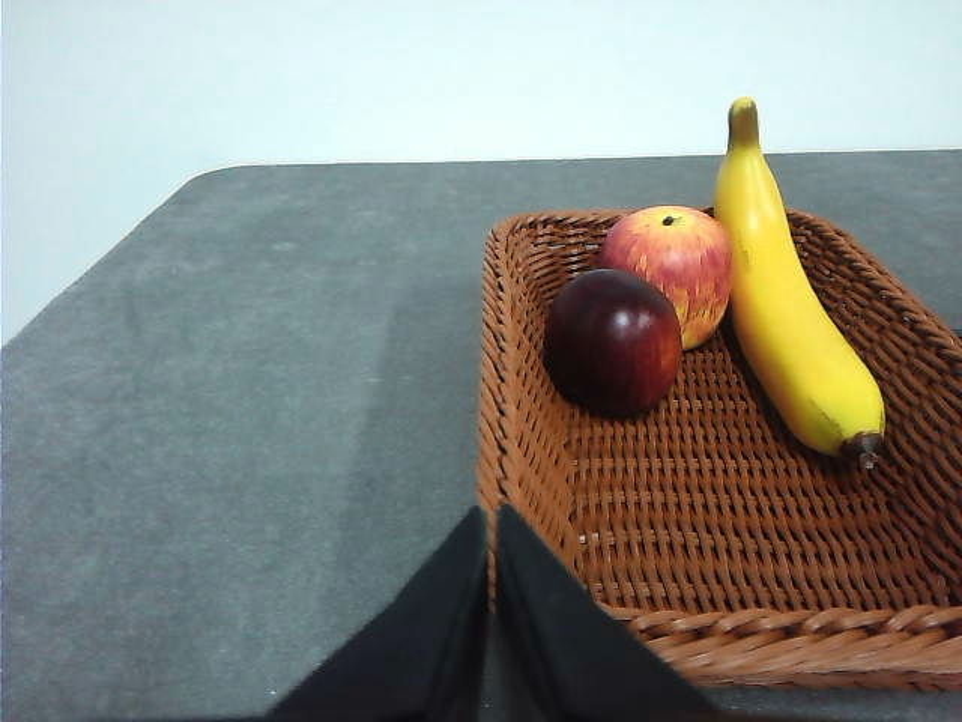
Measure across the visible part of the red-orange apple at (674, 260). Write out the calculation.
Actual size ≈ 7.0 cm
Edge pixels: (627, 216), (725, 309)
Size in the image = √((725 - 627)² + (309 - 216)²) = 135 px
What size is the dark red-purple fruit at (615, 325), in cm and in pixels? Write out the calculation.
Actual size ≈ 6.6 cm
Edge pixels: (601, 414), (625, 272)
Size in the image = √((625 - 601)² + (414 - 272)²) = 144 px
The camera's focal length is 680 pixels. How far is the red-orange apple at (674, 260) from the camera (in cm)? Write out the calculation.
Depth = focal length × actual size / size in the image = 680 × 7.0 / 135 = 35.3 cm
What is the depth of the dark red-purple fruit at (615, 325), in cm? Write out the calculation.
Depth = focal length × actual size / size in the image = 680 × 6.6 / 144 = 31.2 cm
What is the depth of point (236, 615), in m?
0.24
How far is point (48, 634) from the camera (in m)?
0.24
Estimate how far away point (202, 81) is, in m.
0.65
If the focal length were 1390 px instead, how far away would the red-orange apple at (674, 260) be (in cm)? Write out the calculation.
Depth = focal length × actual size / size in the image = 1390 × 7.0 / 135 = 72.1 cm
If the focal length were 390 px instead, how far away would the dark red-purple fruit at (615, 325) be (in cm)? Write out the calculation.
Depth = focal length × actual size / size in the image = 390 × 6.6 / 144 = 17.9 cm
